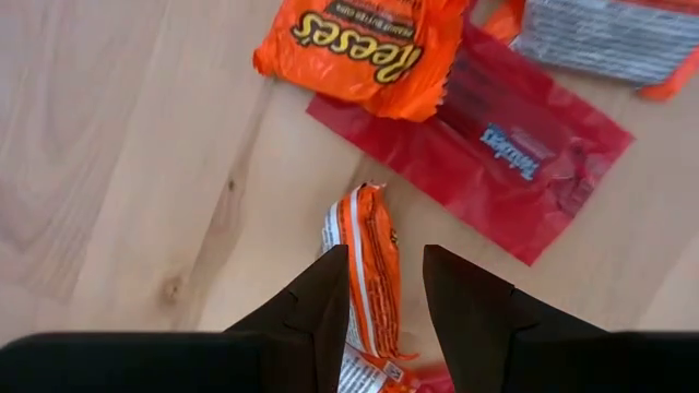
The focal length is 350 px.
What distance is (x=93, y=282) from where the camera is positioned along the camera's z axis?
0.520 ft

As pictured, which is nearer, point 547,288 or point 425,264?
point 425,264

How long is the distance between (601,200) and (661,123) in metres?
0.04

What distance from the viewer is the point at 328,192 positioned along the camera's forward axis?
14.8cm

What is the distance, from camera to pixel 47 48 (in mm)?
142

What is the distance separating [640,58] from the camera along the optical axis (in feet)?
0.40

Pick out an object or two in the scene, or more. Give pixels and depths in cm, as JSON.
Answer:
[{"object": "flat red packet", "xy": [504, 153], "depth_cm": 13.4}, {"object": "small orange candy", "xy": [366, 236], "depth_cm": 13.4}]

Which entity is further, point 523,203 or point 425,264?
point 523,203

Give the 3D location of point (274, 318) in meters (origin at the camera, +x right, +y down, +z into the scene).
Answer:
(-0.014, 0.021, 0.062)

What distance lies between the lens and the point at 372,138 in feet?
0.46

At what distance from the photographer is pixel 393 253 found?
0.14 meters

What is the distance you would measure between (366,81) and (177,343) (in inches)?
4.12

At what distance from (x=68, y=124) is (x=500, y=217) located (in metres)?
0.18

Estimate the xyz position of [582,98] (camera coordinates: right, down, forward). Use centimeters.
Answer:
(8.9, -3.9, 13.6)

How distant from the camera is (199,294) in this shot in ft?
0.52

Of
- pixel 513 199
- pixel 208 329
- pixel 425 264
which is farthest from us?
pixel 208 329

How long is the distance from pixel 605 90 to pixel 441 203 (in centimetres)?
7.7

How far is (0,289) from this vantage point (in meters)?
0.16
